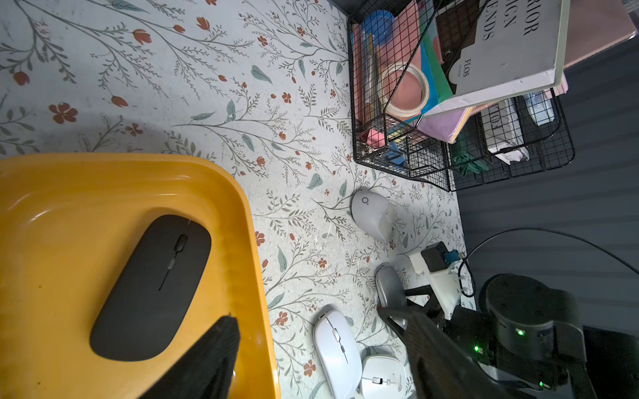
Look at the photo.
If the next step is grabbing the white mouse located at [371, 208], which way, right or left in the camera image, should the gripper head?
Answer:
Right
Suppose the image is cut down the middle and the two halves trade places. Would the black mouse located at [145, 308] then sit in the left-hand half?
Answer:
No
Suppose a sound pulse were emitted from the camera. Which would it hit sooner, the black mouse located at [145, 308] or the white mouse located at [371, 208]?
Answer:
The black mouse
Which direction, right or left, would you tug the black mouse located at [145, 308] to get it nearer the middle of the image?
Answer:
Right
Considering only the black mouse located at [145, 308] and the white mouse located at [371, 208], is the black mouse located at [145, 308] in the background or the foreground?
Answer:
The foreground
